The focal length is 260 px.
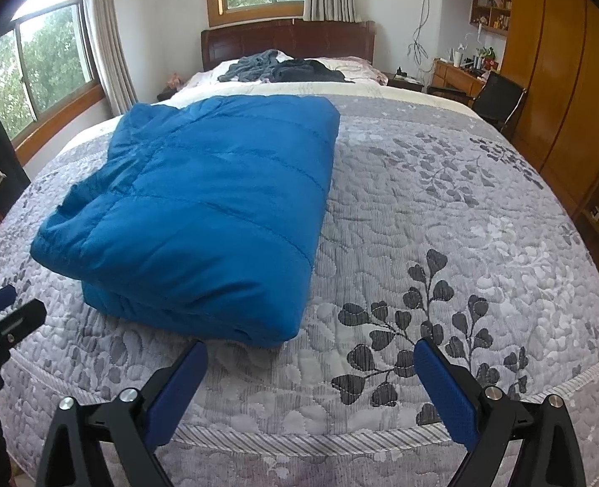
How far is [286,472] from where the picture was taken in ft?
0.396

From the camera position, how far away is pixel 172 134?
21.2cm

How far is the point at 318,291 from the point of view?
0.687 feet

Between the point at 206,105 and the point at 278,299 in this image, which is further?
the point at 206,105

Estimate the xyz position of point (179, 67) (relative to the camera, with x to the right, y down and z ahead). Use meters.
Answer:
(-1.363, -2.019, 2.179)

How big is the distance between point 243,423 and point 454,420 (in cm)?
14.2

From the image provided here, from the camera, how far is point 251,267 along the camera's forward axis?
0.148m

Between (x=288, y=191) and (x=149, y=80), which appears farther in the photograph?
(x=149, y=80)

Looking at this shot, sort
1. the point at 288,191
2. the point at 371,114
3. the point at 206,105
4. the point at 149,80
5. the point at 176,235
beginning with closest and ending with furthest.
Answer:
the point at 176,235
the point at 288,191
the point at 206,105
the point at 371,114
the point at 149,80

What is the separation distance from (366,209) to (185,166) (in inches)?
7.27

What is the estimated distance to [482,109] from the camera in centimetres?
136.2

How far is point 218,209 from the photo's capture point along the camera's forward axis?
0.523ft

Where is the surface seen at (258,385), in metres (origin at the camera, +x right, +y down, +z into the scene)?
(-0.030, 0.101, 0.163)

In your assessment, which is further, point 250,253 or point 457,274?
point 457,274

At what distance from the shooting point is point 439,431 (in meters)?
0.128

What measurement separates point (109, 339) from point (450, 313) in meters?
0.322

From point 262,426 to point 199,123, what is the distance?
272mm

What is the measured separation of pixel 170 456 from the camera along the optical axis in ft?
0.407

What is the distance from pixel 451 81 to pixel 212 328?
2.848 m

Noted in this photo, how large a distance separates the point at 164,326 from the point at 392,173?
30.9 centimetres

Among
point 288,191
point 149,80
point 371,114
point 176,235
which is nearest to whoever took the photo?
point 176,235

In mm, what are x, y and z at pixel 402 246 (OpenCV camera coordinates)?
(99, 2, 235)

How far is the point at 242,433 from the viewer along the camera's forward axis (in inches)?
5.51
